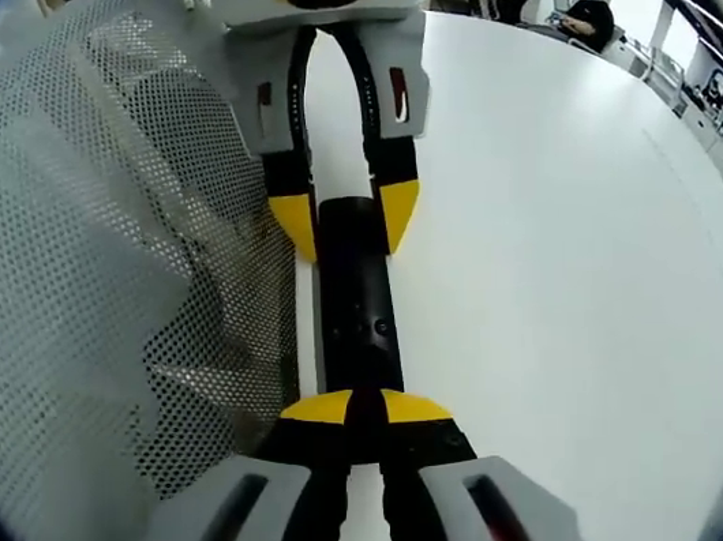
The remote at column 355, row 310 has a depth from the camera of 14.6 centimeters.
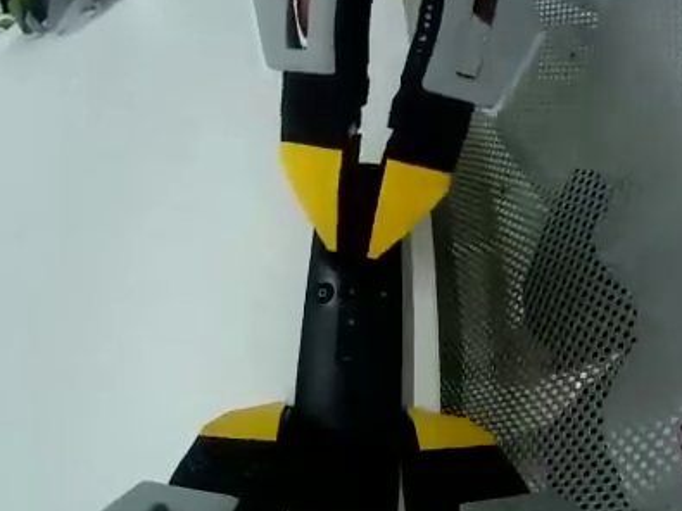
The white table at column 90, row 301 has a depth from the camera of 15.5 centimeters.
